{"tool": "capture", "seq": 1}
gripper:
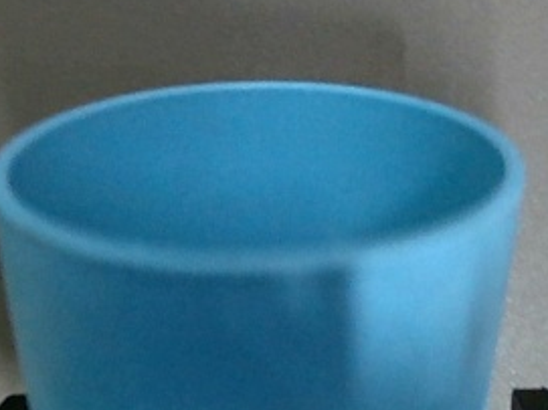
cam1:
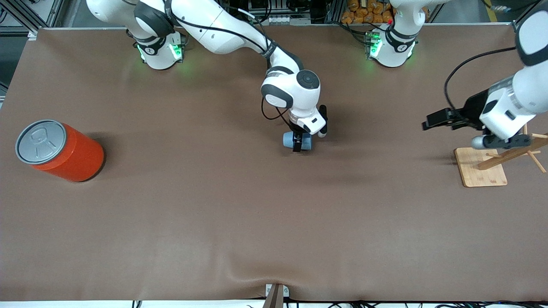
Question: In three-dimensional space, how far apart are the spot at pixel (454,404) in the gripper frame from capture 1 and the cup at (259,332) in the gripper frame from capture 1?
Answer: approx. 49 mm

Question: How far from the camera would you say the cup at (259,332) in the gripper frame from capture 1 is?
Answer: approx. 104 mm

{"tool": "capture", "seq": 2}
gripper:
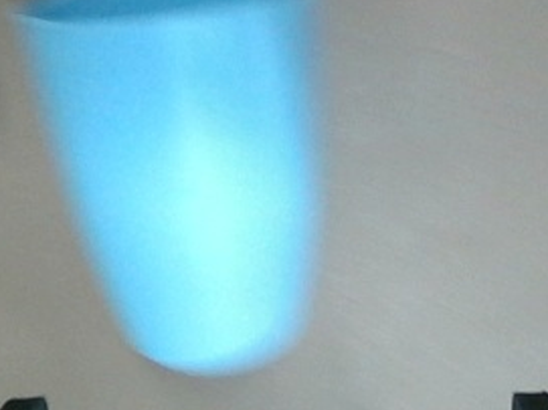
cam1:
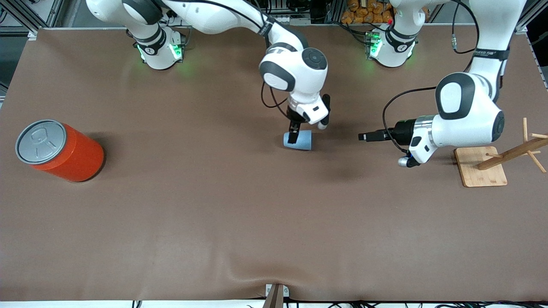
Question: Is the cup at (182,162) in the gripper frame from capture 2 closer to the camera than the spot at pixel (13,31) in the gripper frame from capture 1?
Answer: no

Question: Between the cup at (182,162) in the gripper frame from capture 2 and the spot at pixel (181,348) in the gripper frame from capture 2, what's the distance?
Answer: approx. 63 mm

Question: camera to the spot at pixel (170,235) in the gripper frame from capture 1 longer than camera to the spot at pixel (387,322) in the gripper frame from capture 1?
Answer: yes

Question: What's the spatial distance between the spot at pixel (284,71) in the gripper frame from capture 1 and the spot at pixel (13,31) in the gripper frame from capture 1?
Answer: approx. 53 mm

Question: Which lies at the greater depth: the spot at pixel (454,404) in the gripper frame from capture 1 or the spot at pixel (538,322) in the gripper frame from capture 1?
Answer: the spot at pixel (538,322) in the gripper frame from capture 1

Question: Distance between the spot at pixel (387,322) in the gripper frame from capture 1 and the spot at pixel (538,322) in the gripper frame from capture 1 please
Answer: approx. 75 mm

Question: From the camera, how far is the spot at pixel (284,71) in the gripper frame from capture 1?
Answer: approx. 156 mm

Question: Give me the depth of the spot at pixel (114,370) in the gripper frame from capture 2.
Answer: approx. 288 mm

